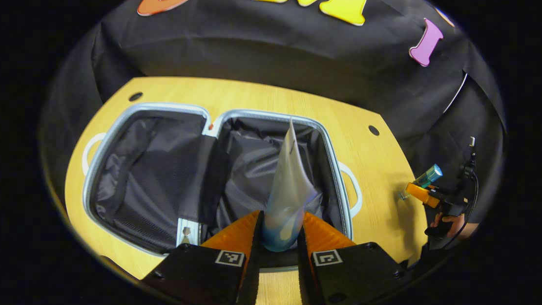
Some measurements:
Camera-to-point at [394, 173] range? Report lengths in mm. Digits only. 381
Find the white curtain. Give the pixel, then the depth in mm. not in view
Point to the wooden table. [390, 163]
